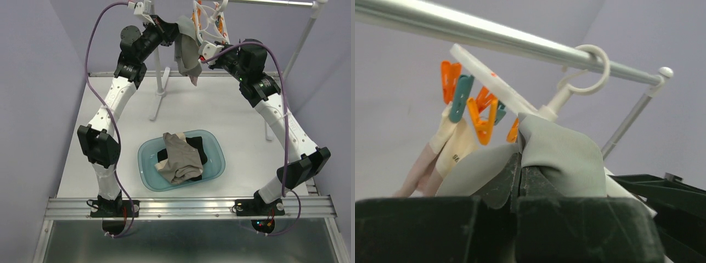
closer to viewer the pink garment at (437, 159) vs the spot at pixel (376, 104)	The pink garment at (437, 159)
estimated depth of the spot at pixel (615, 149)	74.4 centimeters
the spot at pixel (396, 98) depth value	36.7 centimeters
camera depth of the spot at pixel (383, 49)	30.9 centimeters
est. distance the pink garment at (437, 159) to the spot at pixel (662, 198)	24.6 centimeters
straight-line distance the spot at pixel (376, 104) to the spot at pixel (396, 98)	3.1 centimeters
nearer the camera, the spot at pixel (487, 199) or the spot at pixel (662, 198)	The spot at pixel (487, 199)
the spot at pixel (615, 149)–the spot at pixel (490, 10) distance	57.7 centimeters
